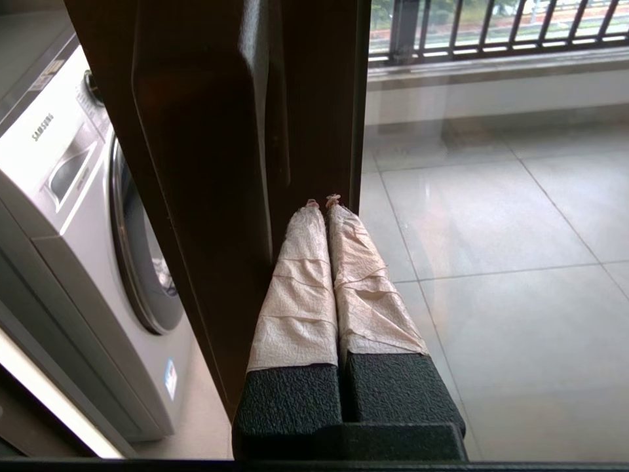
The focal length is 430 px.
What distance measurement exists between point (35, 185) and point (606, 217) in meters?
1.645

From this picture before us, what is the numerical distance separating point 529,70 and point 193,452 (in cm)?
164.8

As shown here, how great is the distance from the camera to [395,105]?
1561 millimetres

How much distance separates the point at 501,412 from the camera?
1.038 metres

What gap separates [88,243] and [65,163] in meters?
0.106

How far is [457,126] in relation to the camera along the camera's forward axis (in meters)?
1.651

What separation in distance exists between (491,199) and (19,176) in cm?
144.4

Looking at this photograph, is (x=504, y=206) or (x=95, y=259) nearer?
(x=95, y=259)

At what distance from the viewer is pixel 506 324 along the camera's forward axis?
120.1 cm

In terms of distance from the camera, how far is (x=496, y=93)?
1.607m

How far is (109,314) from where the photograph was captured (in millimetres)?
587

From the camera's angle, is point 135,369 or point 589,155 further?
point 589,155

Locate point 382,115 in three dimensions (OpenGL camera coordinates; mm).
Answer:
(244, 433, -1568)

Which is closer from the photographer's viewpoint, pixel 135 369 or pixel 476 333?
pixel 135 369

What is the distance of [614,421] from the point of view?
3.353ft

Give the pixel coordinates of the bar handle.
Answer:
(259, 111)

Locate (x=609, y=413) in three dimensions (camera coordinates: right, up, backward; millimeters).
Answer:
(691, -419, -1034)

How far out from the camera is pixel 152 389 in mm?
743

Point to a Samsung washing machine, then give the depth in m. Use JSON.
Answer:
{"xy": [63, 197], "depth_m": 0.509}
